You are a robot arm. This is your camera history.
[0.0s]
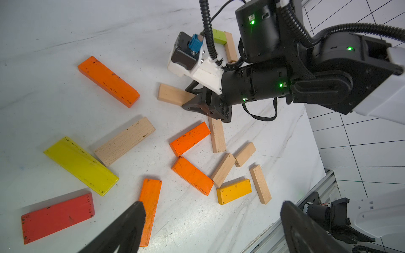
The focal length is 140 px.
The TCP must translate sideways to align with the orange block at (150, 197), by 93 millimeters to the left.
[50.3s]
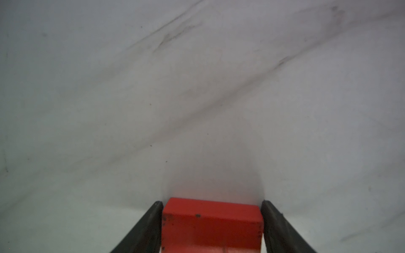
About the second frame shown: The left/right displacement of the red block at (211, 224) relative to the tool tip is 1 millimeter to the right.
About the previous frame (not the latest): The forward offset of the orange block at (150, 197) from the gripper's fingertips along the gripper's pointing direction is 96 millimeters.
